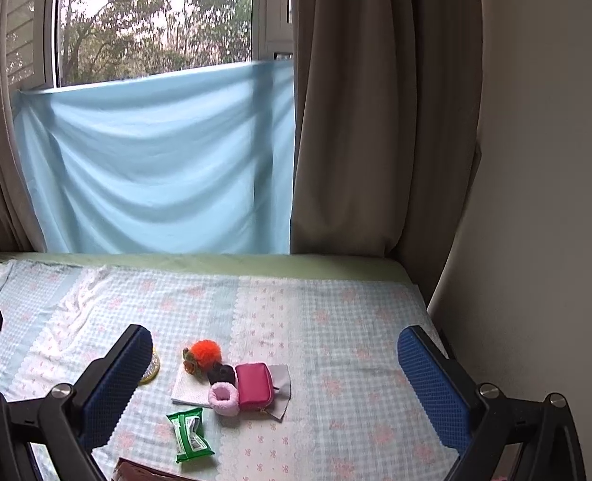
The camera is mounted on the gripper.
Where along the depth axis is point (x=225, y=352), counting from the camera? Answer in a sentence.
It's about 616 mm away.
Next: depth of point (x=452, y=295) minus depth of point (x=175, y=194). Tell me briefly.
Estimated -157 mm.
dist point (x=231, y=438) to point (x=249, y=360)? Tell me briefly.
Best guess: 190 mm.
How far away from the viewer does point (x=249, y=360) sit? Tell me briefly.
604 mm.
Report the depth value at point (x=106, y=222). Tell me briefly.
About 1053 mm from the camera.
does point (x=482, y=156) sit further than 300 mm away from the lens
yes
